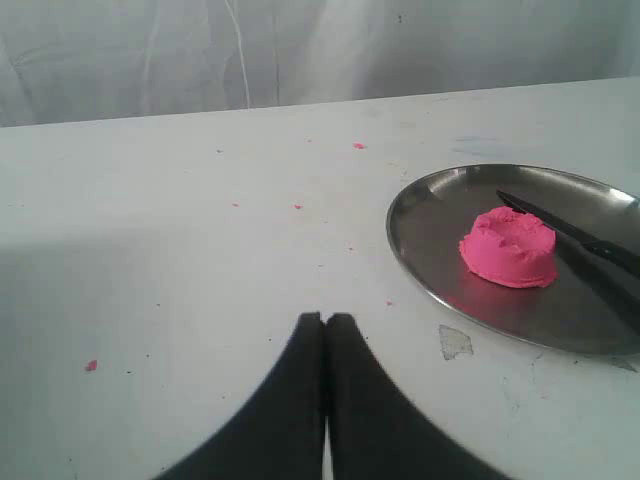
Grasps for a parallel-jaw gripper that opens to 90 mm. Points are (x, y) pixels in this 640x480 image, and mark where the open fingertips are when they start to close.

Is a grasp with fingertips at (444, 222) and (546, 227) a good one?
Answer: No

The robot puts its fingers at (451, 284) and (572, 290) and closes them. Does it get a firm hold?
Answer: No

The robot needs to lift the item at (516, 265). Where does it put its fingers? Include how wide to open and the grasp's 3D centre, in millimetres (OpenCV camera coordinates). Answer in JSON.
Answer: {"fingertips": [[449, 248], [566, 279]], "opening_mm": 90, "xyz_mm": [151, 37, 402]}

